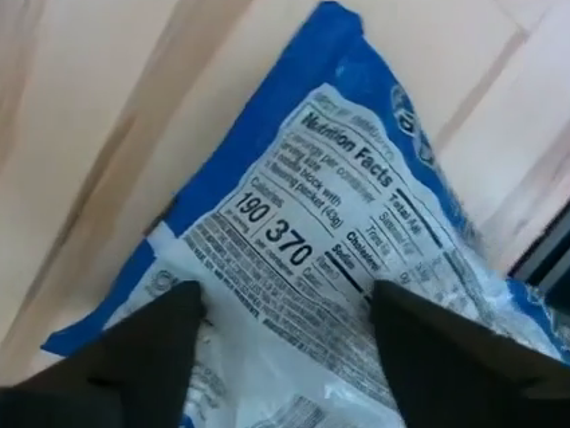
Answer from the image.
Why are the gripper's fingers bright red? They aren't red; they're black.
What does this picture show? A crinkled plastic food packet with a nutrition label lies on a pale wooden surface, with two dark, blurry gripper fingers at the bottom of the view.
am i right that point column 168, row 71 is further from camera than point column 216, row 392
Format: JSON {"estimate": true}
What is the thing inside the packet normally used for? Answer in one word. Eating
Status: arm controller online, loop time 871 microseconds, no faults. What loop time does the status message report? 871 microseconds
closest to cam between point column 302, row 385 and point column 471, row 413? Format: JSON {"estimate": "point column 471, row 413"}
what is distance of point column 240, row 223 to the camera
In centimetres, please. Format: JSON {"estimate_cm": 10.4}
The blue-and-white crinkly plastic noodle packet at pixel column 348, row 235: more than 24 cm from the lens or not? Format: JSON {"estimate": false}
